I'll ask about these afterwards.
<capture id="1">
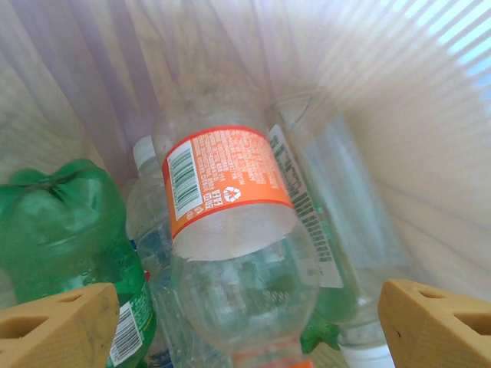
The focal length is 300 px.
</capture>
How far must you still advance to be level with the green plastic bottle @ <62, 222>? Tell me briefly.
3.9 cm.
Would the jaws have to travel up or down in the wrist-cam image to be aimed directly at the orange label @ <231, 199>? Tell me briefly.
In the picture, up.
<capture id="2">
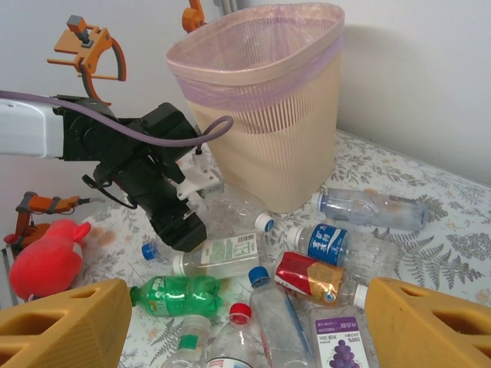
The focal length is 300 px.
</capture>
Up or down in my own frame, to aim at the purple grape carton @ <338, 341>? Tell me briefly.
Down.
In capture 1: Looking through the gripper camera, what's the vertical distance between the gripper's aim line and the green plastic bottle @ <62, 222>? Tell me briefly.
0.1 cm up in the tool frame.
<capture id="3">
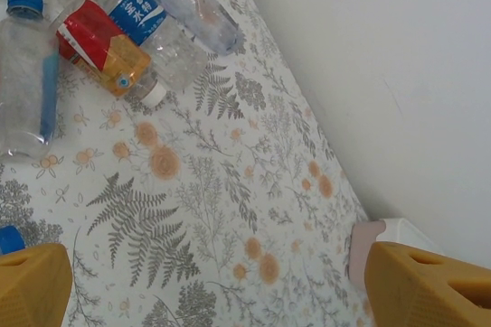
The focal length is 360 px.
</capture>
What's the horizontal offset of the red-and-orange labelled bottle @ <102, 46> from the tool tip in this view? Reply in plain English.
11.4 cm to the left to line up with the red-and-orange labelled bottle @ <102, 46>.
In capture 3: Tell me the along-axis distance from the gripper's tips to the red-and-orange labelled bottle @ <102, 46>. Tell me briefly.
28.6 cm in the pointing direction.
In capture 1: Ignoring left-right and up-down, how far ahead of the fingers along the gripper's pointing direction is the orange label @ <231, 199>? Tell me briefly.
The orange label @ <231, 199>: 3.5 cm.
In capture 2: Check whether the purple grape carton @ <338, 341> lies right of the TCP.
yep
